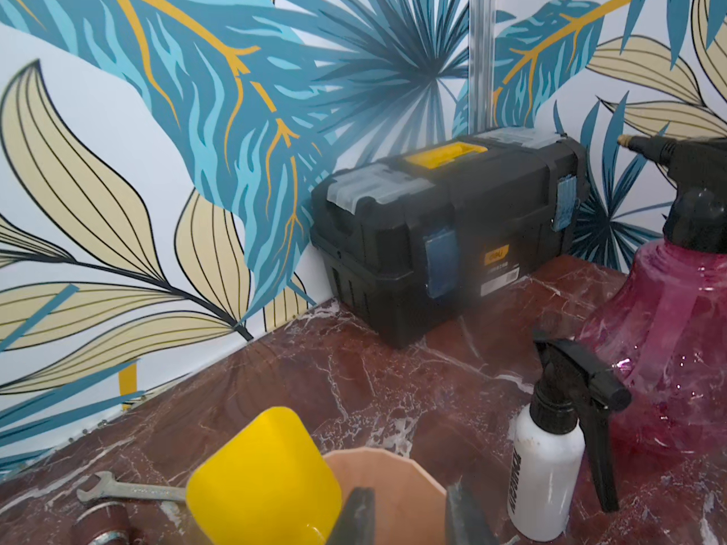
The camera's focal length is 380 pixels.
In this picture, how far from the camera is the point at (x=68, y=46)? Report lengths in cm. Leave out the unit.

40.0

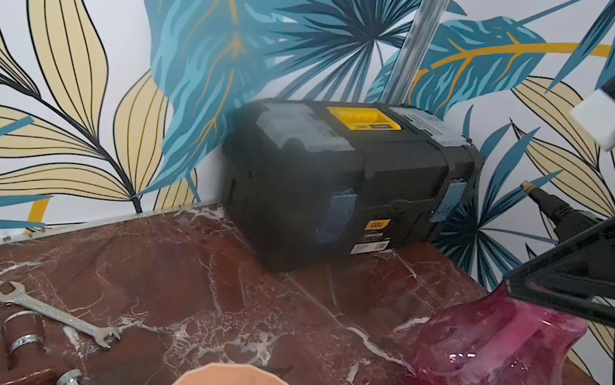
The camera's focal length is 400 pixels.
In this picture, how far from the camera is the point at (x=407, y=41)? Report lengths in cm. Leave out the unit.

86.4

